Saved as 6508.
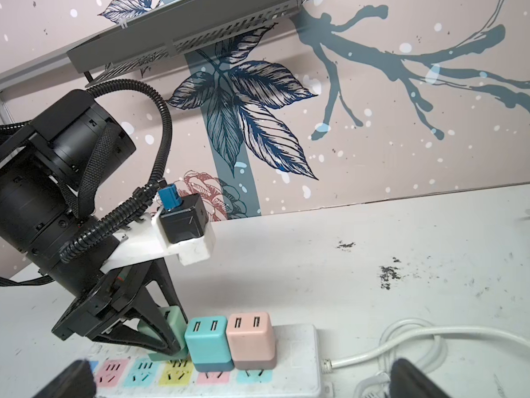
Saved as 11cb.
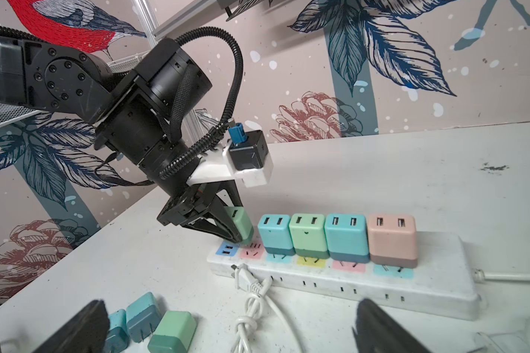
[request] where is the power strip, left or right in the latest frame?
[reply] right
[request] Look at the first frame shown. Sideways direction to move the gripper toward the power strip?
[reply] left
